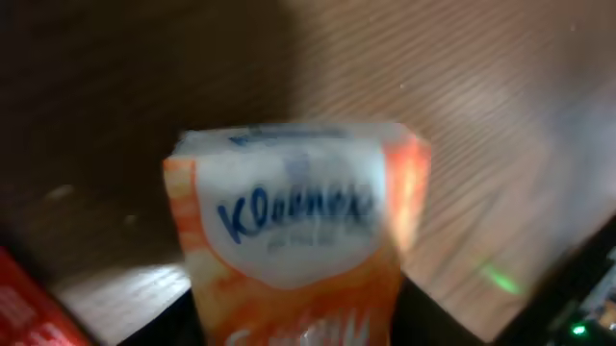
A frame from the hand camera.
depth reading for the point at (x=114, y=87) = 7.6 cm
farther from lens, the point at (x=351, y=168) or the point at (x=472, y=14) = the point at (x=472, y=14)
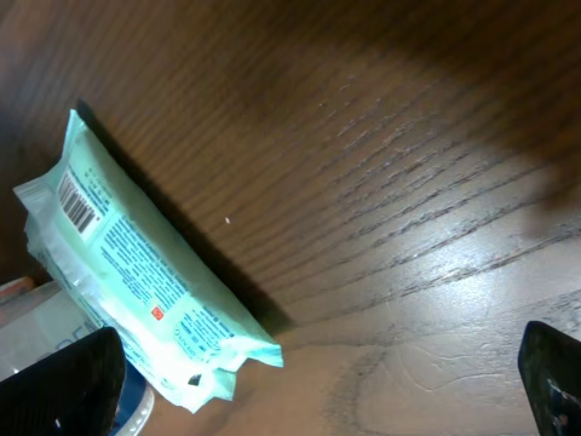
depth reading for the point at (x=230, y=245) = 16.5 cm
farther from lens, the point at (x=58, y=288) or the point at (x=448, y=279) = the point at (x=58, y=288)
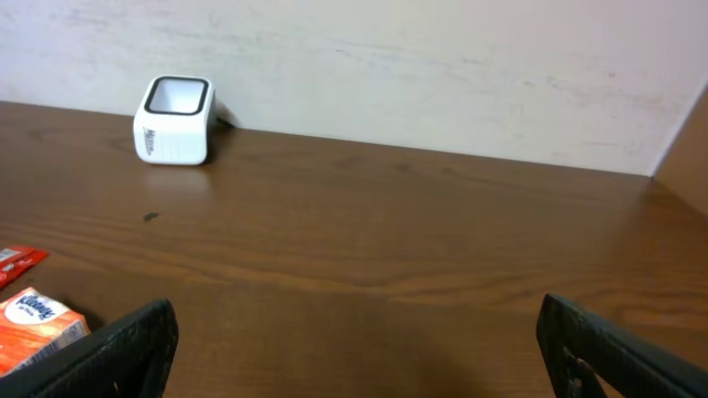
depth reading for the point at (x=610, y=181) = 60.0 cm
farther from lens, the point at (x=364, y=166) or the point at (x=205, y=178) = the point at (x=364, y=166)
